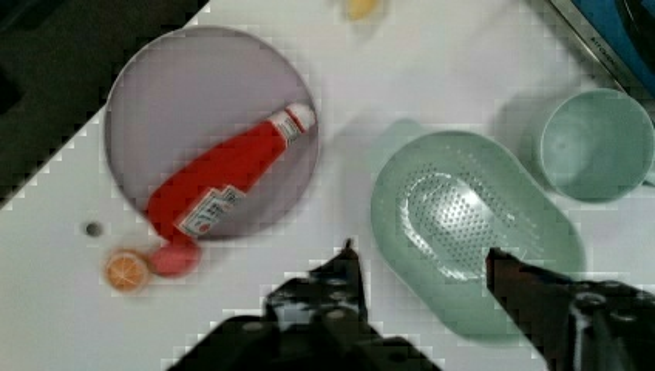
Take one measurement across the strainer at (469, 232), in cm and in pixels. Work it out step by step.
True size ≈ 17.6 cm
Opposite edges: (411, 287), (531, 177)
Size in the image = sqrt((531 - 411)^2 + (287 - 177)^2) = 163 px
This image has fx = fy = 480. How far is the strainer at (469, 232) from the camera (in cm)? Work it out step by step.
Depth = focal length * true size / size in the image = 480 * 17.6 / 163 = 51.8 cm
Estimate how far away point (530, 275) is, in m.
0.151
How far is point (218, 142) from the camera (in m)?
0.562
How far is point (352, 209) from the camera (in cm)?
58.4
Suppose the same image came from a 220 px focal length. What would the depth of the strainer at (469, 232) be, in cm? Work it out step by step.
Depth = focal length * true size / size in the image = 220 * 17.6 / 163 = 23.8 cm
